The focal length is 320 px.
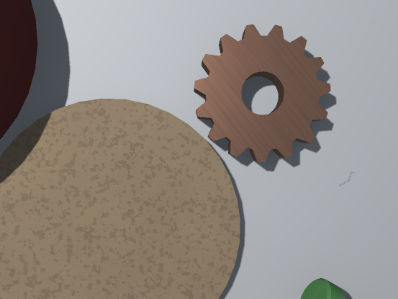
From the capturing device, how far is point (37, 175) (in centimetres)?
12.0

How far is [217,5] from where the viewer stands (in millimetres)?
125

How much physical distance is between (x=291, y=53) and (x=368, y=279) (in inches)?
3.74

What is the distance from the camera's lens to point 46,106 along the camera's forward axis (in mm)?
124

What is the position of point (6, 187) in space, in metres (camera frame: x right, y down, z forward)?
(-0.073, 0.014, 0.120)

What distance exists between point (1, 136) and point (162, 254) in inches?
3.03

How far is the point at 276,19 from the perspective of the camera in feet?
0.412

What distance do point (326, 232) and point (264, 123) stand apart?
0.051 meters

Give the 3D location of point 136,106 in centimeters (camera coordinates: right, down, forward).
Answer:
(-2.3, -1.6, 12.1)

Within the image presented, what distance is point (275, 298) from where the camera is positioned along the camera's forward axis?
0.126m

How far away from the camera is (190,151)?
12.1cm

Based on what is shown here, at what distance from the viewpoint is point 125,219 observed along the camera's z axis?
0.121m

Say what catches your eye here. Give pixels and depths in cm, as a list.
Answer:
- gear [287,80]: 11.8 cm
- coaster [108,219]: 12.1 cm

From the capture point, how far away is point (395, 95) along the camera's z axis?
12.7cm

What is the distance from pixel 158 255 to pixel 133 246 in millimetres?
10
